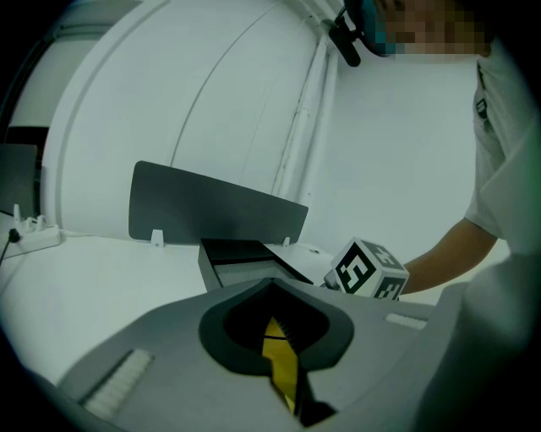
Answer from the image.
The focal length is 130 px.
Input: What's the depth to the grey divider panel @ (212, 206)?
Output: 41.2 cm
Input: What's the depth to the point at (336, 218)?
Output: 82.9 cm
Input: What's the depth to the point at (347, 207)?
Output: 78.4 cm
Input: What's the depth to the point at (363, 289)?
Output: 10.7 cm
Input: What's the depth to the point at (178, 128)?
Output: 35.6 cm
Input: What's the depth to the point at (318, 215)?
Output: 92.5 cm
